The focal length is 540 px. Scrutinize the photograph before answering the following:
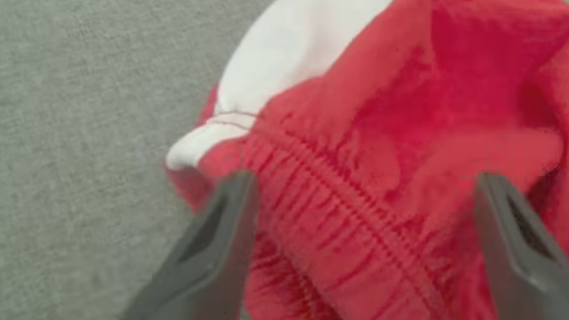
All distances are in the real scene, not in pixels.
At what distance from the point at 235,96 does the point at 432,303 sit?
0.064 m

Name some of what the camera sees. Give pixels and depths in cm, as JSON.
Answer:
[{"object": "elastic waistband", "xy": [358, 237], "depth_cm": 10.6}]

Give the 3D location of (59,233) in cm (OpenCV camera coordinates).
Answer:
(-5.4, 1.8, 13.6)

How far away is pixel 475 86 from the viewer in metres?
0.138

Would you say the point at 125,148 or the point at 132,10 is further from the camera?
the point at 132,10

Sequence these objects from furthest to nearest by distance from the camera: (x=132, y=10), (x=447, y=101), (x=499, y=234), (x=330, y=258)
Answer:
(x=132, y=10), (x=447, y=101), (x=330, y=258), (x=499, y=234)

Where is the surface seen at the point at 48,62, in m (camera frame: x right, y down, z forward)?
(-0.070, -0.029, 0.168)

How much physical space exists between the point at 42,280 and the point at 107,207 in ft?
0.074

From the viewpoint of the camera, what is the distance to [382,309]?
0.339 feet

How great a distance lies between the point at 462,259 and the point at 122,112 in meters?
0.103

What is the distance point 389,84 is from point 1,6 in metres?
0.134

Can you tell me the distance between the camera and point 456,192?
112 millimetres

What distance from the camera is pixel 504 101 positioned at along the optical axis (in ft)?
0.452

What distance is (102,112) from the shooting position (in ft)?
0.517

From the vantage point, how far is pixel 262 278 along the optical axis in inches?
4.73

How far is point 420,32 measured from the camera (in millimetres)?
124

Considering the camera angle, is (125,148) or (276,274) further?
(125,148)

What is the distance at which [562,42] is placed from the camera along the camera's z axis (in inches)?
5.34
